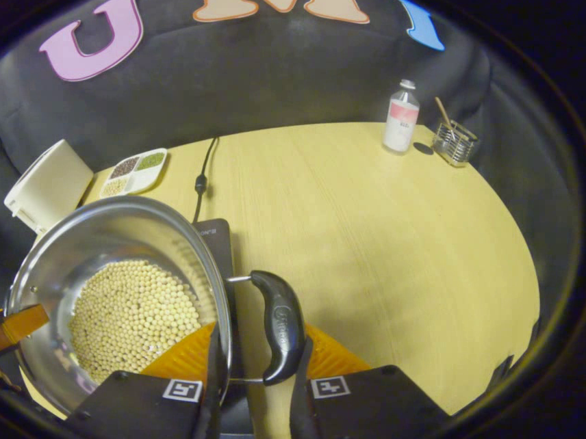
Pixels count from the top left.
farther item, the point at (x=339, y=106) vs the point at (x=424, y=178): the point at (x=339, y=106)
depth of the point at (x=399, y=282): 9.1 in
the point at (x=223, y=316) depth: 4.0 in
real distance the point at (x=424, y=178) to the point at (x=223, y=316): 16.6 in
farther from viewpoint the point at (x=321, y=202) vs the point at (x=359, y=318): the point at (x=321, y=202)
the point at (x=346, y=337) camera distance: 7.4 in
